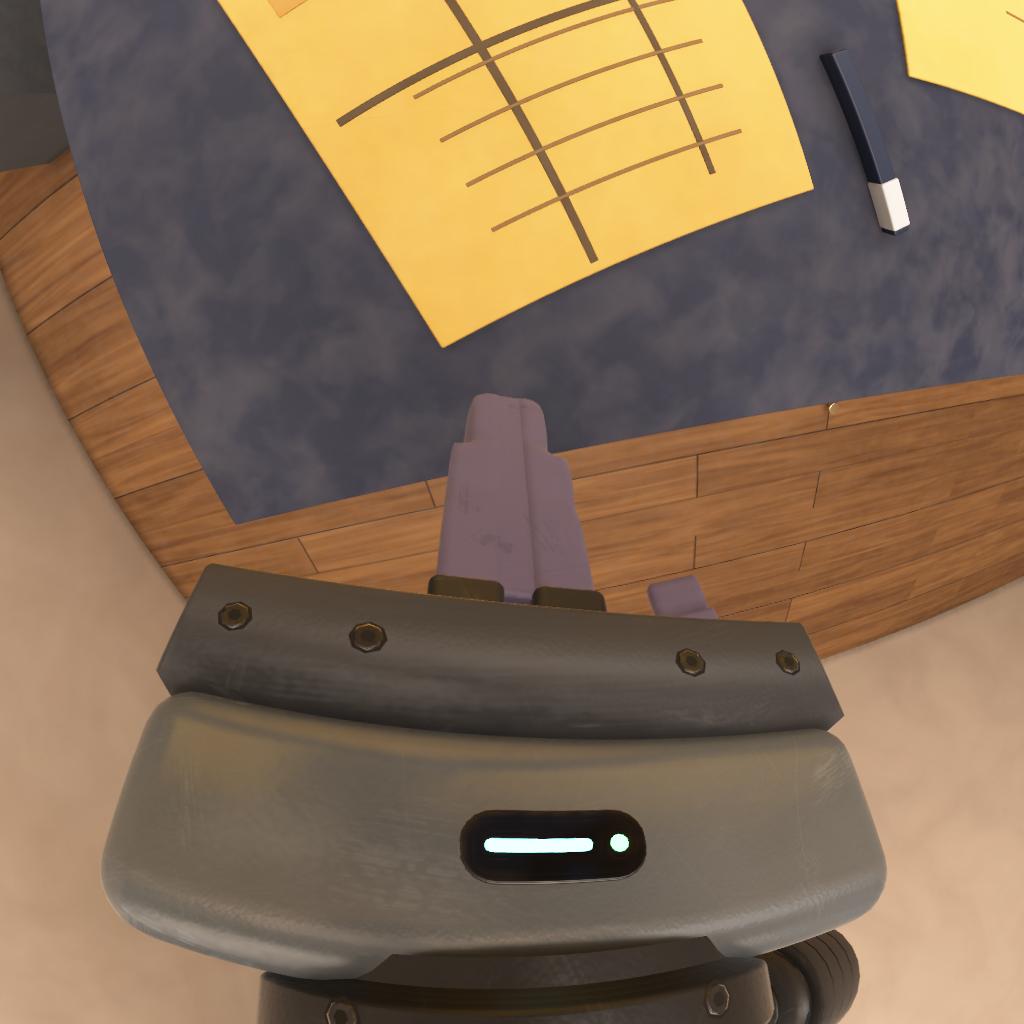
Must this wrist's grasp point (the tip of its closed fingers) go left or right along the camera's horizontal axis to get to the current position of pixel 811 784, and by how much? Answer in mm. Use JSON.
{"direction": "right", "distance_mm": 42}

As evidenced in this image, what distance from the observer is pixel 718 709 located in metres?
0.06

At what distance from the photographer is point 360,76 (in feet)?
0.73

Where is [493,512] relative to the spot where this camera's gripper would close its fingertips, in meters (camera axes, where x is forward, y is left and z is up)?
(-0.053, 0.000, -0.022)

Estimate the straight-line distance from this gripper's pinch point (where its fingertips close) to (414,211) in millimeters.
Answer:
220

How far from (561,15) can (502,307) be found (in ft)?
0.67

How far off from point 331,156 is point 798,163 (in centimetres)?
31.5

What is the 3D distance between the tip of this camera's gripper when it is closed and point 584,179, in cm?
23.1

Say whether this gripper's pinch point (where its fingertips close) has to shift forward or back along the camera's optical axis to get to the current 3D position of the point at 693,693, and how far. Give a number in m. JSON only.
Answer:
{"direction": "back", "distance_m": 0.090}

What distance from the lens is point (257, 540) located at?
4.402 feet

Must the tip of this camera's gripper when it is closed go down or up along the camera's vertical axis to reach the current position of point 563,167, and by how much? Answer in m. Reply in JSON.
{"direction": "up", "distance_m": 0.193}

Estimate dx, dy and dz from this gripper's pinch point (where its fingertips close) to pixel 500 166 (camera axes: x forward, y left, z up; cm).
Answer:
(11.7, 0.4, 19.1)

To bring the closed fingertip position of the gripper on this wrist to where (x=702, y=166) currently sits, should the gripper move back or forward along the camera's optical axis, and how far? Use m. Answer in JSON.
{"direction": "forward", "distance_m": 0.118}

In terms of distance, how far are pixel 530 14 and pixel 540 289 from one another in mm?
190

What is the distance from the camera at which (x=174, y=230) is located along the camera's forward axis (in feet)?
0.88

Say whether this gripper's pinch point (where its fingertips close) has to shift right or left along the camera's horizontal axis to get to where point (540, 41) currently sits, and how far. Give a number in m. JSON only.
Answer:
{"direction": "right", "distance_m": 0.021}

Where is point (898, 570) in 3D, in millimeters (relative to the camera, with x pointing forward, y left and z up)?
(1650, -1550, -235)

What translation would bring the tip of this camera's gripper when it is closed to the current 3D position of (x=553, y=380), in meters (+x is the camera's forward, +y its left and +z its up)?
(0.214, -0.034, 0.074)

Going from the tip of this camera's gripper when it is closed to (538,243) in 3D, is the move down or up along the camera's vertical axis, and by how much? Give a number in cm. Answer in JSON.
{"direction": "up", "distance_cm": 15.1}

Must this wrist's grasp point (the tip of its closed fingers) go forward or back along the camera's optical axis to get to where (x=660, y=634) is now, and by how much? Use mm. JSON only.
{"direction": "back", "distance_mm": 82}
